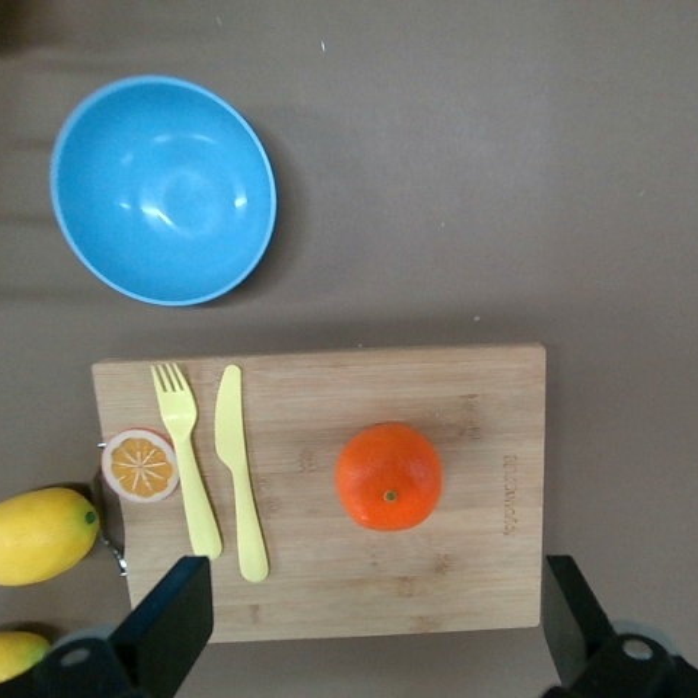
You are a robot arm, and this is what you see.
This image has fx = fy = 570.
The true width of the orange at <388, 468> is 2.8in.
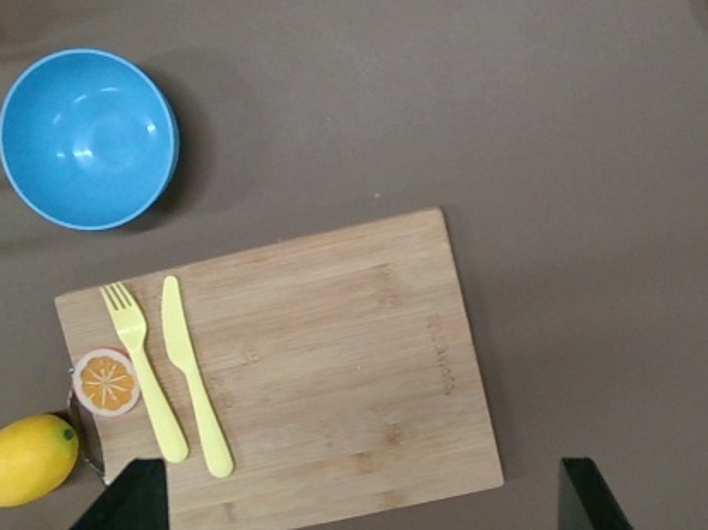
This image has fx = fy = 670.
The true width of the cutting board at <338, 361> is 9.9in.
